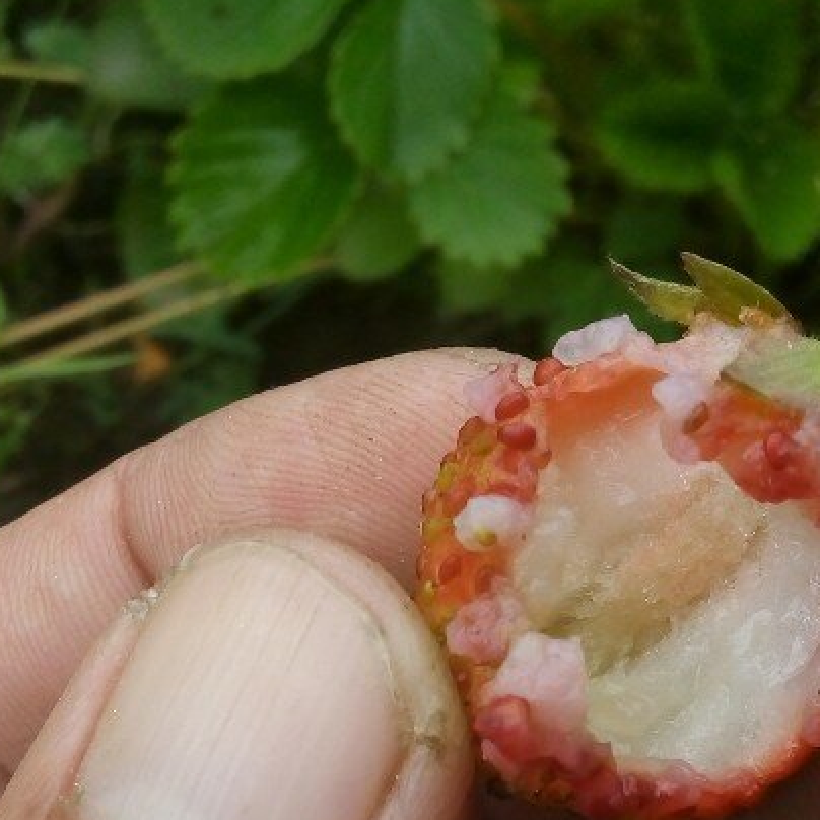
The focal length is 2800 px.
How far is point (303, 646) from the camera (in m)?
0.109
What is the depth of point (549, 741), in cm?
10.9
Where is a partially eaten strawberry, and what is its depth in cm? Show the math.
Position in the image: (670, 559)
Opposite edges: (532, 798), (798, 329)
Size in pixels = sqrt((798 - 532)^2 + (798 - 329)^2) = 539 px
Physical size ≈ 2.2 cm
Distance from the camera = focal length * physical size / size in pixels = 2800 * 2.2 / 539 = 11.4 cm
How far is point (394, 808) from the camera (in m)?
0.109
